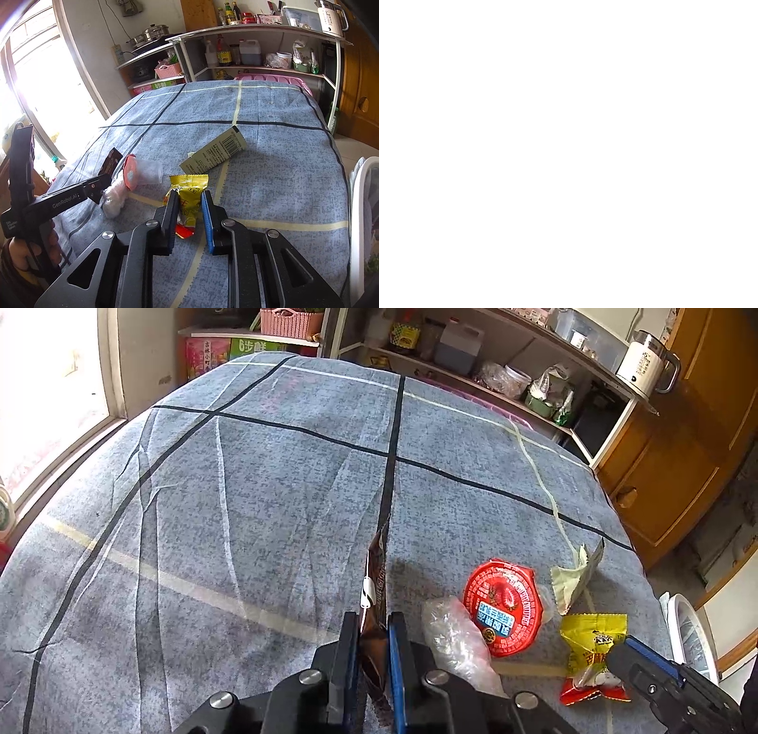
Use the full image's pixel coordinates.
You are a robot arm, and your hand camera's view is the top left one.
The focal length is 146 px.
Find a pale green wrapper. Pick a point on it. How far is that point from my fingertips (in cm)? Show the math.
Where the fingertips would meet: at (189, 199), depth ≈ 12.9 cm
Pale green wrapper: at (216, 152), depth ≈ 16.9 cm
Ahead = object depth - fingertip depth = 16.9 - 12.9 = 4.0 cm
Right of the fingertips ≈ 3.1 cm
Down from the fingertips ≈ -4.5 cm
Total distance = √(ahead² + right² + down²) = √(4.0² + 3.1² + (-4.5)²) = 6.8 cm
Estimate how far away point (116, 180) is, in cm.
18.1
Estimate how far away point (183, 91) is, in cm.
38.3
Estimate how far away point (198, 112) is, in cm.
28.2
